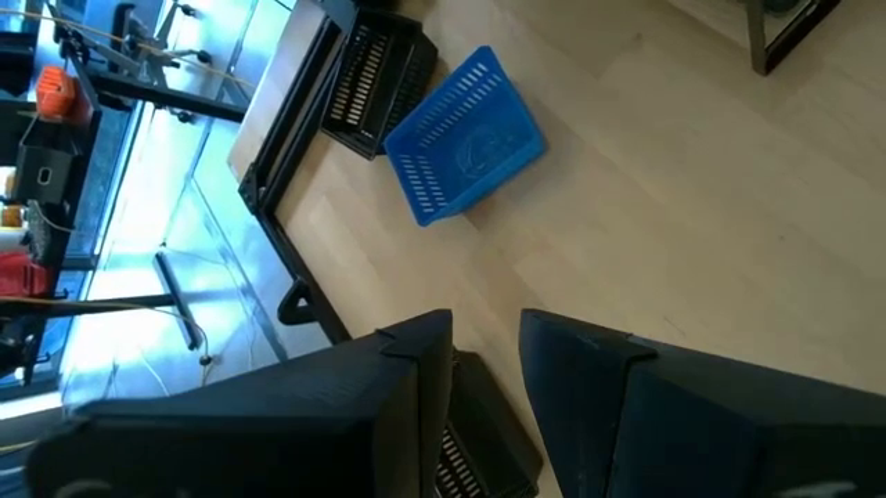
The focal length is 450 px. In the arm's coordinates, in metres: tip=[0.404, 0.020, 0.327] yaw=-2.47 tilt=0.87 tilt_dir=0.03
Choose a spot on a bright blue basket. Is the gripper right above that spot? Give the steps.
Bright blue basket: pixel (463, 144)
Where the gripper would land: (747, 318)
Gap right in the image ≈ -0.253 m
Gap up in the image ≈ 0.192 m
Image right, in the arm's axes = (cos(yaw), sin(yaw)) = (cos(-2.47), sin(-2.47)) = (-0.783, -0.622)
Image up, in the arm's axes = (-sin(yaw), cos(yaw)) = (0.622, -0.783)
Move = gap right * image right + gap up * image up = -0.253 * (-0.783, -0.622) + 0.192 * (0.622, -0.783) = (0.318, 0.007) m
Goal = tip + move = (0.404, 0.020) + (0.318, 0.007) = (0.722, 0.027) m
Distance to move = sqrt(0.318^2 + 0.007^2) = 0.318 m
Lined up (within 0.02 m)? 0.318 >= 0.02, so no
